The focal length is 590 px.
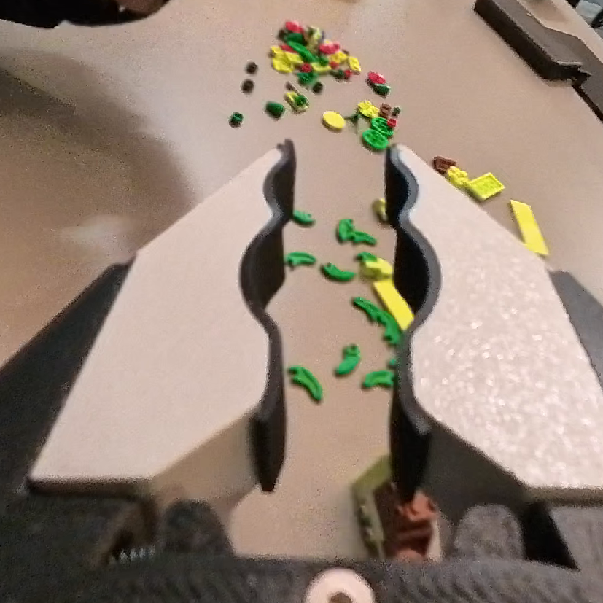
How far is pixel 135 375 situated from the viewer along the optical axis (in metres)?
0.080

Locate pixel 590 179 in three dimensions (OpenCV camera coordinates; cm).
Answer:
(25.1, -10.9, 48.0)

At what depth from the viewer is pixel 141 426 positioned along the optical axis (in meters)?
0.074

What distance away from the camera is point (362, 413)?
10.58 inches

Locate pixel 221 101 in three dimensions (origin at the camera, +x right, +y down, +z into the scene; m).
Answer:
(-0.049, -0.127, 0.353)

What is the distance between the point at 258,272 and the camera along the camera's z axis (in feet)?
0.328

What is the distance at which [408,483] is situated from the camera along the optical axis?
8.4 centimetres

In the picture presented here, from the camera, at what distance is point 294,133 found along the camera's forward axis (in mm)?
362

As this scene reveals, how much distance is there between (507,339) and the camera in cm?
8.1

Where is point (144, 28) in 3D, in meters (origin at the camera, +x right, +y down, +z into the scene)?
(-0.102, -0.180, 0.364)

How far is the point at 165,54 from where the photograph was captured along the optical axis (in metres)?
0.359

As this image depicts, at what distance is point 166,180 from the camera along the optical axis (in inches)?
11.83
